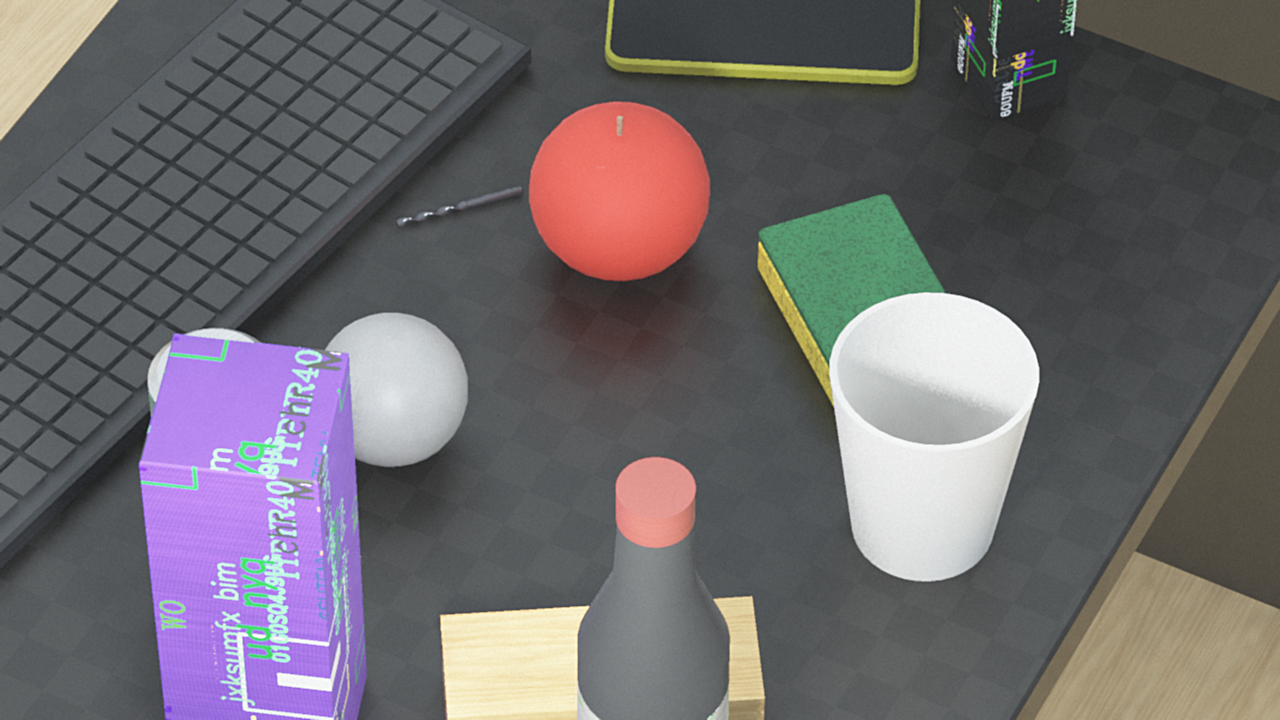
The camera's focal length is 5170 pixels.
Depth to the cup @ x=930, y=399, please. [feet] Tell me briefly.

In camera coordinates, the cup @ x=930, y=399 has a depth of 7.3 ft.

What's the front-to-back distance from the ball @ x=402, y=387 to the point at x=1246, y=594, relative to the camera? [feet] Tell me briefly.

Relative to the camera, the point at x=1246, y=594 is deeper than the ball @ x=402, y=387 by 2.7 ft.

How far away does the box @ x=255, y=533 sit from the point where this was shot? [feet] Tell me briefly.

The range from the camera to the box @ x=255, y=533 is 6.6 ft.

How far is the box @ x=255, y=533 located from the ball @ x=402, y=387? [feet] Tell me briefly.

The Euclidean distance from the box @ x=255, y=533 to the ball @ x=402, y=387 measures 0.7 ft.

